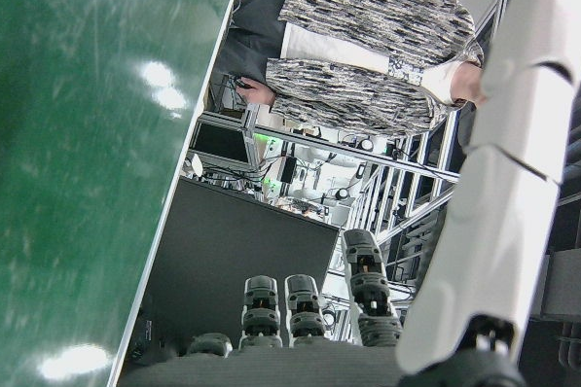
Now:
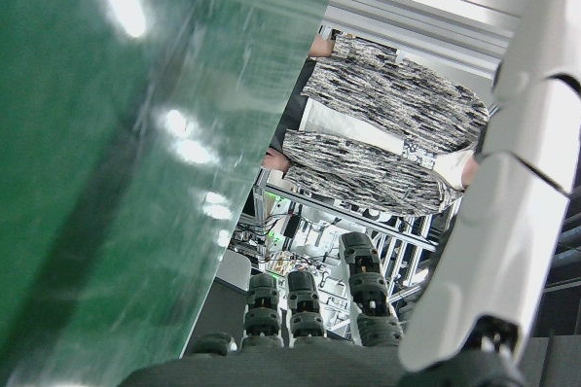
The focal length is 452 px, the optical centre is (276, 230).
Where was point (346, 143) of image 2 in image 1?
[330, 67]
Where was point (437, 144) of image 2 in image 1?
[423, 58]
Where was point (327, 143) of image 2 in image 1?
[311, 69]
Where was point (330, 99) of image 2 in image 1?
[309, 21]
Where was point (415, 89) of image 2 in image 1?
[395, 2]
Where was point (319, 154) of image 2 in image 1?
[304, 81]
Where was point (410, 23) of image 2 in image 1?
out of view
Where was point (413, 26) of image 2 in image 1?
out of view
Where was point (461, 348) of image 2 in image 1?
on the gripper
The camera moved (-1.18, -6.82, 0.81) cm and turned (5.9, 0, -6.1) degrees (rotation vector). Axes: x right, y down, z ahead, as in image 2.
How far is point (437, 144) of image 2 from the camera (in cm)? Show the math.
Same point in image 1: (423, 58)
Lens distortion: small
Corrected for the turn = (423, 58) rotated by (-5.9, 0, 6.1) degrees = (433, 125)
Disparity in y = 125 - 144 = -19 px
Pixels from centre = 125 - 230 = -105 px
Depth = (focal length · move down - pixels from centre · move ahead) / disparity = (452 · (-6.82) - (-105) · 0.81) / (-19) = (-3082.64 - (-85.05)) / (-19) = -2997.59 / (-19) = 157.8 cm
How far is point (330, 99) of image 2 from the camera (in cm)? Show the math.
Same point in image 1: (309, 21)
Lens distortion: small
Corrected for the turn = (309, 21) rotated by (-5.9, 0, 6.1) degrees = (326, 79)
Disparity in y = 79 - 99 = -20 px
Pixels from centre = 79 - 230 = -151 px
Depth = (focal length · move down - pixels from centre · move ahead) / disparity = (452 · (-6.82) - (-151) · 0.81) / (-20) = (-3082.64 - (-122.31)) / (-20) = -2960.33 / (-20) = 148.0 cm
